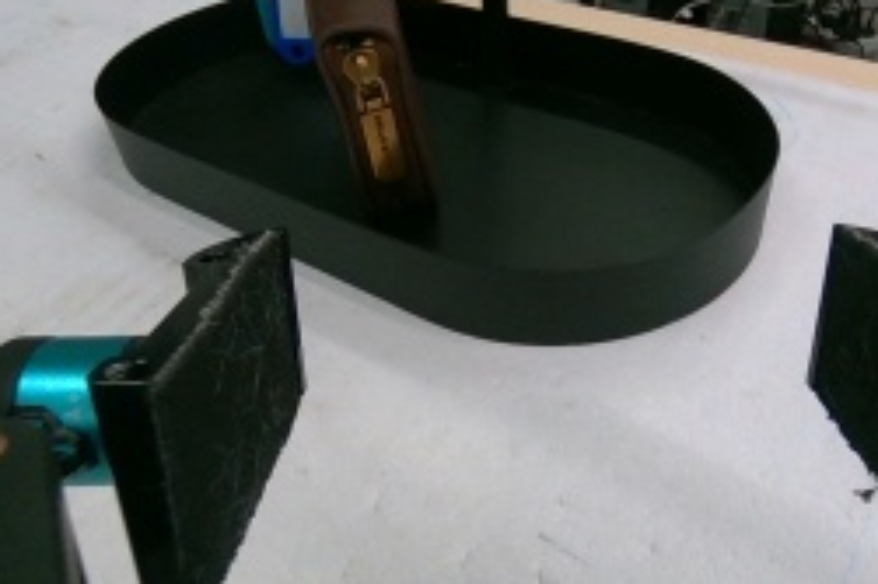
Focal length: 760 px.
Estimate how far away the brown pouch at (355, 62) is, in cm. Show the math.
Physical size ≈ 2.5 cm
Opposite edges: (324, 70), (405, 50)
Size in the image = √((405 − 324)² + (70 − 50)²) = 83 px
Depth = focal length × physical size ÷ size in the image = 760 × 2.5 ÷ 83 = 22.9 cm
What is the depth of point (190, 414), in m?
0.078
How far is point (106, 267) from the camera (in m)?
0.275
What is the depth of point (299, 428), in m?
0.214
